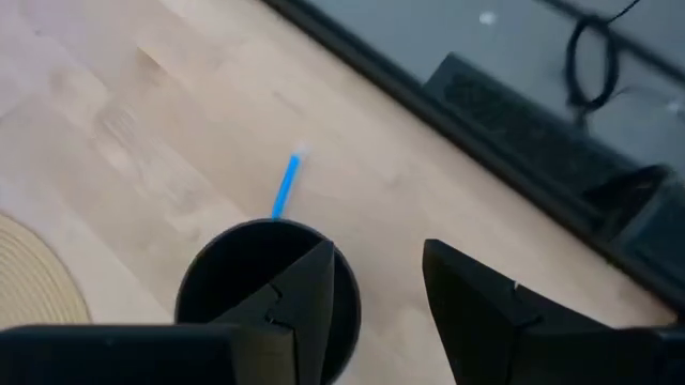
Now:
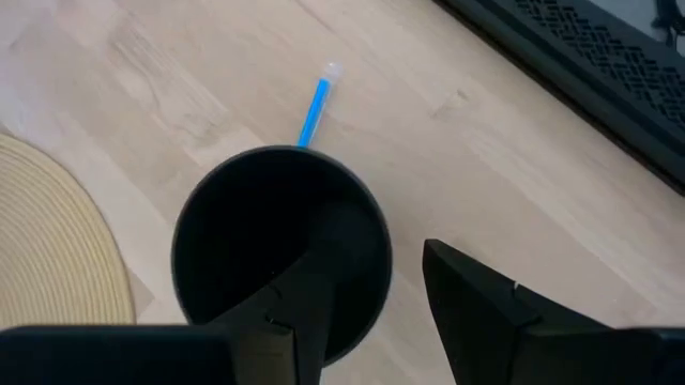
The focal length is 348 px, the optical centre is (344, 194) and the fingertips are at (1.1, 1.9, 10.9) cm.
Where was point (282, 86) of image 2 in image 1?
[258, 162]
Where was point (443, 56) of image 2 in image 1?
[395, 136]
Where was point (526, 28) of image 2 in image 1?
[459, 118]
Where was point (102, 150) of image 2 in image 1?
[79, 218]
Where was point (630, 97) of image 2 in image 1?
[539, 170]
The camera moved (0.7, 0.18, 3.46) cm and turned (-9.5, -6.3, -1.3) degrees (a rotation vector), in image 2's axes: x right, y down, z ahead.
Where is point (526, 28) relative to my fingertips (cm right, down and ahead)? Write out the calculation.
Match in image 1: (459, 118)
Lens distortion: small
Without the rotation = (459, 118) rotated by (9.5, 6.3, 1.3) degrees = (513, 53)
Parallax in y = 53 - 28 = 25 px
Pixels from centre = 53 - 194 = -141 px
Depth = (focal length * move down - pixels from centre * move ahead) / parallax = (348 * 0.18 - (-141) * 3.46) / 25 = (62.64 - (-487.86)) / 25 = 550.5 / 25 = 22.0 cm
Right of the camera ~ 11.6 cm
Down from the camera ~ -10.7 cm
From the fingertips = (right, down, depth) - fingertips = (11.6, -10.7, 22.0) - (1.1, 1.9, 10.9) = (10.5, -12.6, 11.1) cm
Between the fingers? no
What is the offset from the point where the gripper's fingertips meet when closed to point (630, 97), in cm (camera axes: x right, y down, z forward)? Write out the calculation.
Match in image 1: (539, 170)
Lens distortion: small
Without the rotation = (539, 170) rotated by (9.5, 6.3, 1.3) degrees = (600, 112)
Parallax in x = 600 - 630 = -30 px
Pixels from centre = 600 - 344 = 256 px
Depth = (focal length * move right - pixels from centre * move ahead) / parallax = (348 * 0.7 - 256 * 3.46) / (-30) = (243.6 - 885.76) / (-30) = -642.16 / (-30) = 21.4 cm
Right of the camera ~ 17.9 cm
Down from the camera ~ -6.1 cm
From the fingertips = (right, down, depth) - fingertips = (17.9, -6.1, 21.4) - (1.1, 1.9, 10.9) = (16.8, -8.0, 10.5) cm
Between the fingers? no
